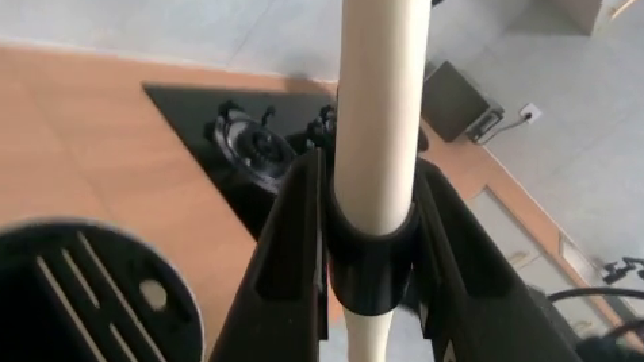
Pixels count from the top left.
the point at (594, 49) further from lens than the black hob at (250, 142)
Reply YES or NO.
YES

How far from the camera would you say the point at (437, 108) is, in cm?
About 175.7 centimetres.

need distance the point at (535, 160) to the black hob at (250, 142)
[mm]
The distance is about 1449 millimetres.

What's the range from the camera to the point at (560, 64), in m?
The point at (560, 64) sits about 1.770 metres away.

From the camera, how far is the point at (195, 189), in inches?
Estimated at 27.3 inches.

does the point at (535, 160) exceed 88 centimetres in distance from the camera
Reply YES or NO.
YES

